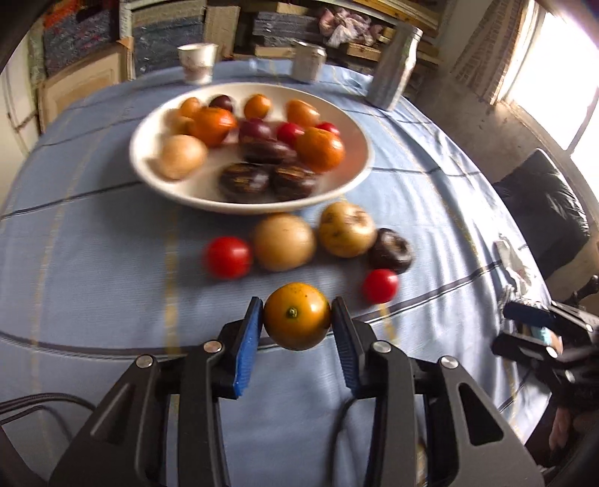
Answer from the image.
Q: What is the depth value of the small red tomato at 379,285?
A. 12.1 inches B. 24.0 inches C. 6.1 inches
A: C
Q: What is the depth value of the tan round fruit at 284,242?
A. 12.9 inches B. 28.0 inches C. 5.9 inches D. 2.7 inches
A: C
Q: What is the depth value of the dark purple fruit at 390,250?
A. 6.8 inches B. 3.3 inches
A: A
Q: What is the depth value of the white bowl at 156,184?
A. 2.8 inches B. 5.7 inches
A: B
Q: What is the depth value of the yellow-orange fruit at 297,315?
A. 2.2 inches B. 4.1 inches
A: B
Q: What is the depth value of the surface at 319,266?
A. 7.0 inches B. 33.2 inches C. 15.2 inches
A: A
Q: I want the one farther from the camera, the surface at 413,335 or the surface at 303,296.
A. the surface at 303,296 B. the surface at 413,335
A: B
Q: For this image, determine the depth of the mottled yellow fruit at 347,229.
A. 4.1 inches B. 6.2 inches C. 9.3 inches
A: B
